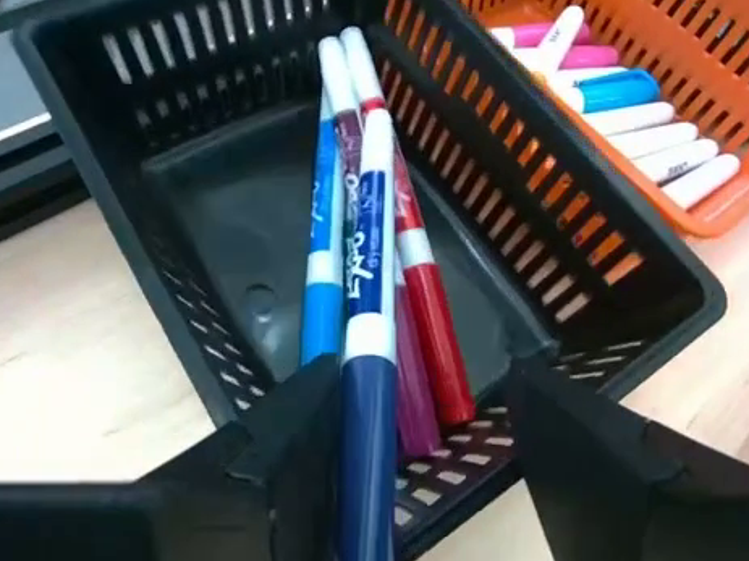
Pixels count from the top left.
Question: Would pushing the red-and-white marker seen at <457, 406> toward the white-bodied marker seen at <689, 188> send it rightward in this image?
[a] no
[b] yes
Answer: [b]

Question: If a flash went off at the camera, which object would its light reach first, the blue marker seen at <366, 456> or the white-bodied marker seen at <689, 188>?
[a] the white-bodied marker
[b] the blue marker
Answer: [b]

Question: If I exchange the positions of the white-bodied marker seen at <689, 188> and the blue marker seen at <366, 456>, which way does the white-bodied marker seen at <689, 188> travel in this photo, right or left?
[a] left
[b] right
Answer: [a]

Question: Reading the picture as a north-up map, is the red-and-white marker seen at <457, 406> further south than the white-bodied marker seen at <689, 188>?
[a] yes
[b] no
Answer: [a]

